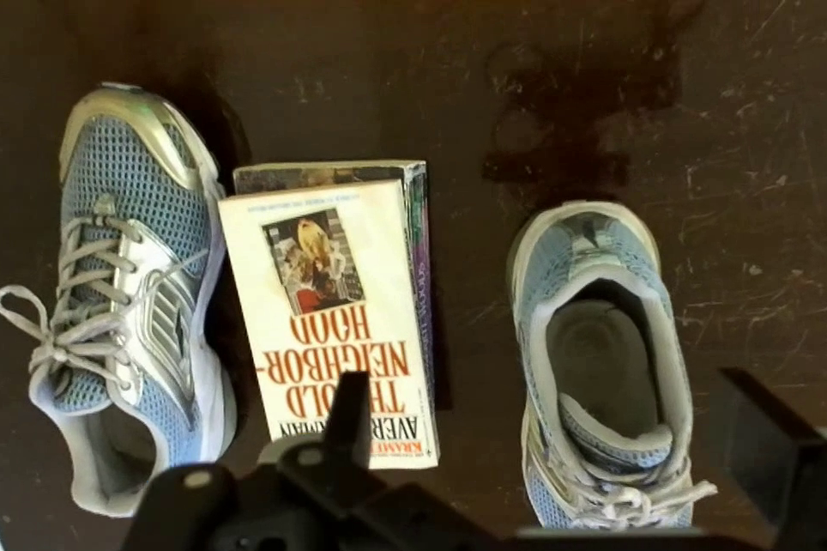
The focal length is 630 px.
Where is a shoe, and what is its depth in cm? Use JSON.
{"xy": [129, 384], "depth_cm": 35.5}
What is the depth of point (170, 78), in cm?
39.8
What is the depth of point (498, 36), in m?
0.356
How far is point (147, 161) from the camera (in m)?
0.359
